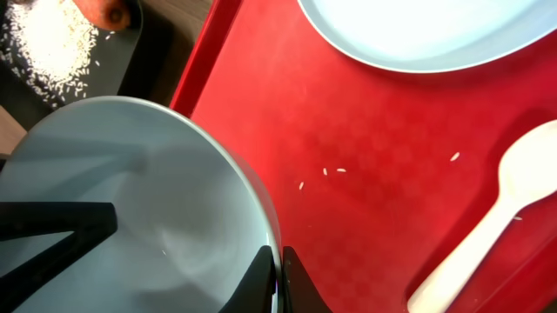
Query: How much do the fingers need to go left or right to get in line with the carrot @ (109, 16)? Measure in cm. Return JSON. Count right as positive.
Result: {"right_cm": -15.2}
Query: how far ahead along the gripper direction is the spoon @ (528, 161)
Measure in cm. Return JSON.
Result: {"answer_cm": 7.9}
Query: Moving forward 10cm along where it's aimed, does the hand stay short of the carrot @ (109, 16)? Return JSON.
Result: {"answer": true}
